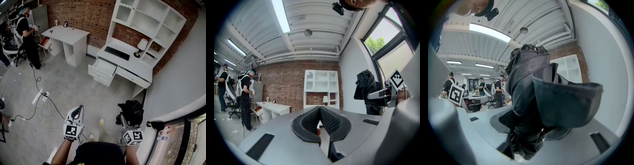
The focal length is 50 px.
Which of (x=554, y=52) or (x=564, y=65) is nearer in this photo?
(x=564, y=65)

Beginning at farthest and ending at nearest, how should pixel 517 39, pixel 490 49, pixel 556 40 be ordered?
pixel 490 49, pixel 517 39, pixel 556 40

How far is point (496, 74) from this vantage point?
370.4cm

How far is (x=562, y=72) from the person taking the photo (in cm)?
115.6

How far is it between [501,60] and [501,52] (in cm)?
84.2

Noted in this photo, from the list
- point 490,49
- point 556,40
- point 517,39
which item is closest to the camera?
point 556,40

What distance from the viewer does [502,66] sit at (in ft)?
10.89

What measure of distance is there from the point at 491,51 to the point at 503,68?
61.40 inches

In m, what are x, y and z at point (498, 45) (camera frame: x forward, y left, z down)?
(1.483, 1.348, -1.480)

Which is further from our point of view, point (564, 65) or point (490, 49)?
point (490, 49)

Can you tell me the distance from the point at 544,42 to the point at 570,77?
4.046 ft

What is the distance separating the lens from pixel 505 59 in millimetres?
2614

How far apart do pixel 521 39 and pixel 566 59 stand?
65.29 inches

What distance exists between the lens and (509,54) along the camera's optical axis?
2258 millimetres

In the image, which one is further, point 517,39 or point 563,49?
point 517,39

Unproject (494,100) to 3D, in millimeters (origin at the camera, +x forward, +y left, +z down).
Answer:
(2349, 2110, 1087)

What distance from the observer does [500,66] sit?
128.86 inches

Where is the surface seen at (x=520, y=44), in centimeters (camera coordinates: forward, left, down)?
(163.9, 43.4, -148.2)

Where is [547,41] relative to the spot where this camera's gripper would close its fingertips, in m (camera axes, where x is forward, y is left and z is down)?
(1.051, -0.488, -1.224)

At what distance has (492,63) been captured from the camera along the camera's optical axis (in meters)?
2.70

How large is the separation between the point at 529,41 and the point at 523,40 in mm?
234

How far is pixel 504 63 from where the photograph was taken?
2.90m

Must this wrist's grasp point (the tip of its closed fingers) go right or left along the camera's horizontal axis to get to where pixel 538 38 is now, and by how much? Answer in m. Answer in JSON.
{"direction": "right", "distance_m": 0.288}

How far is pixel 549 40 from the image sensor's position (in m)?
1.09

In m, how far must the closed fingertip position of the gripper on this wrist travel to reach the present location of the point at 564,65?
1.50

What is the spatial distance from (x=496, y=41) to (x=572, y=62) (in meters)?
2.61
